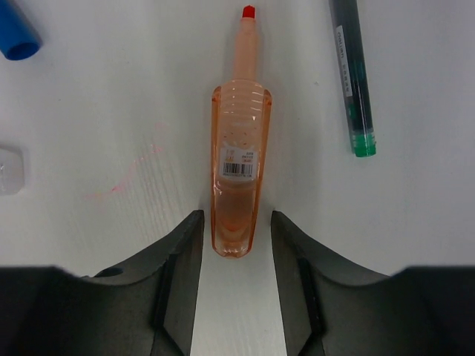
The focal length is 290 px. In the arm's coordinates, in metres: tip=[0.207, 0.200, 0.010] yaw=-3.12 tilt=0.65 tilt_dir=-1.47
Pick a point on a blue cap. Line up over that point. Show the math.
Blue cap: pixel (15, 37)
Going straight down, the gripper lands at: (236, 218)
Gap right in the image: about -0.093 m
Gap up in the image: about 0.086 m
Image right, in the arm's axes = (cos(yaw), sin(yaw)) = (cos(-3.12), sin(-3.12)) = (-1.000, -0.022)
Image up, in the arm's axes = (-sin(yaw), cos(yaw)) = (0.022, -1.000)
Move = gap right * image right + gap up * image up = -0.093 * (-1.000, -0.022) + 0.086 * (0.022, -1.000) = (0.095, -0.084) m
Goal = tip + move = (0.207, 0.200) + (0.095, -0.084) = (0.302, 0.116) m
Distance to move = sqrt(0.095^2 + (-0.084)^2) = 0.127 m
Lined up already (within 0.02 m)? 0.127 >= 0.02, so no
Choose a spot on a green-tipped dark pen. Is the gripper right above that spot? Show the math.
Green-tipped dark pen: pixel (352, 81)
Going straight down, the gripper lands at: (236, 218)
Gap right in the image: about 0.053 m
Gap up in the image: about 0.066 m
Image right, in the arm's axes = (cos(yaw), sin(yaw)) = (cos(-3.12), sin(-3.12)) = (-1.000, -0.022)
Image up, in the arm's axes = (-sin(yaw), cos(yaw)) = (0.022, -1.000)
Move = gap right * image right + gap up * image up = 0.053 * (-1.000, -0.022) + 0.066 * (0.022, -1.000) = (-0.052, -0.067) m
Goal = tip + move = (0.207, 0.200) + (-0.052, -0.067) = (0.155, 0.133) m
Distance to move = sqrt((-0.052)^2 + (-0.067)^2) = 0.085 m
Lined up (within 0.02 m)? 0.085 >= 0.02, so no
